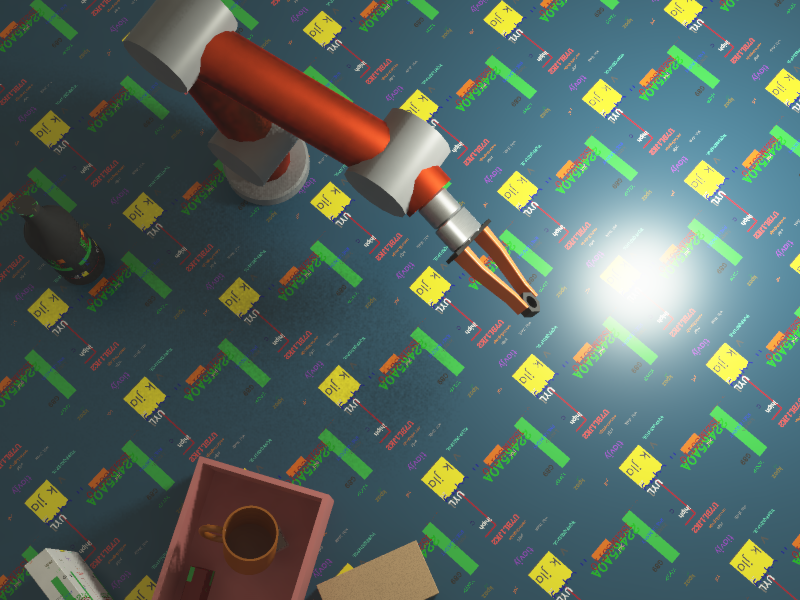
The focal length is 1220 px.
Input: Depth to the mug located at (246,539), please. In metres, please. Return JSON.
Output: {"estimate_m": 1.8}
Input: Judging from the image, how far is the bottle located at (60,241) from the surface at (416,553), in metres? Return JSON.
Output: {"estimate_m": 0.7}
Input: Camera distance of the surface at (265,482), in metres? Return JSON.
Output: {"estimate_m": 1.8}
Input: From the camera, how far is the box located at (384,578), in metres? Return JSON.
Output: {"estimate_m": 1.8}
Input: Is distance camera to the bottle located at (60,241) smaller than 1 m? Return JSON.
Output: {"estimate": false}
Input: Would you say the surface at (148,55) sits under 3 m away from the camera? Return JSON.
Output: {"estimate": true}
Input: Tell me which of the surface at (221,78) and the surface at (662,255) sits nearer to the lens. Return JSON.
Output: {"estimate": "surface at (221,78)"}
